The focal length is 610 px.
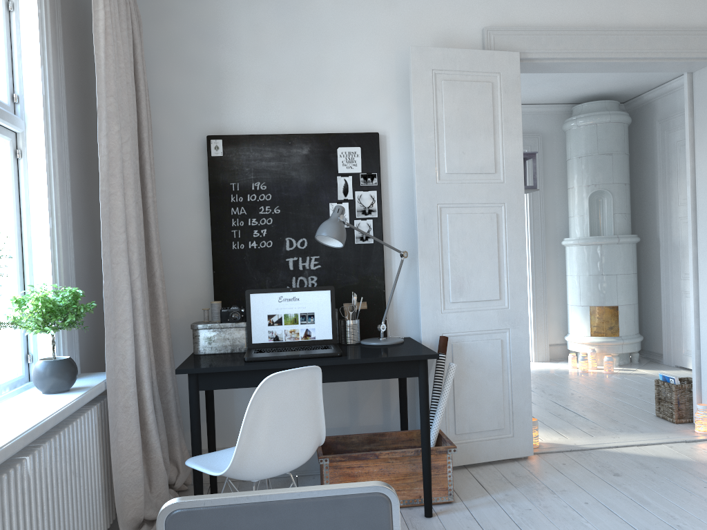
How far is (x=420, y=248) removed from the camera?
11.0 feet

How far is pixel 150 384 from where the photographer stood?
2842 mm

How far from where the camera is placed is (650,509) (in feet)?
9.19

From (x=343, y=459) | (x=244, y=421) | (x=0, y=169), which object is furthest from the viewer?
(x=343, y=459)

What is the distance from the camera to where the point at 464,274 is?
135 inches

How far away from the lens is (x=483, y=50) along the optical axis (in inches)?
135

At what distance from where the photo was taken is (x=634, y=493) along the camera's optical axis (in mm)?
2998

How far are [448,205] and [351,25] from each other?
1.16 m

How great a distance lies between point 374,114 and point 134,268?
162 cm

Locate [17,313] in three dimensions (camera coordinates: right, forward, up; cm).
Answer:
(-121, 221, -14)

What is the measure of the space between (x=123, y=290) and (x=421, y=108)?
71.9 inches

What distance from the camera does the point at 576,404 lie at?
478 cm

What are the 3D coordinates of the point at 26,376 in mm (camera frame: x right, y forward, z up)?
(-1284, 2404, -394)

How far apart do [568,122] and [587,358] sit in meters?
2.46

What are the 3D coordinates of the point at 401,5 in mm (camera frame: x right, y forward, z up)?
(274, 3491, 1546)

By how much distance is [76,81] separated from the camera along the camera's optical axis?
2.86m

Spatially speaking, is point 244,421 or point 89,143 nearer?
point 244,421

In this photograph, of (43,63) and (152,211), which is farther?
(152,211)

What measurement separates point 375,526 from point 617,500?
7.47 feet

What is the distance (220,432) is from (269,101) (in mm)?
1871

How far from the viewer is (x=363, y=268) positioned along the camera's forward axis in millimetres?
3435

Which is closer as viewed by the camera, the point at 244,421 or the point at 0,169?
the point at 244,421

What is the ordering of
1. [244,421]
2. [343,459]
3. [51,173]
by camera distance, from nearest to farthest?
[244,421] < [51,173] < [343,459]
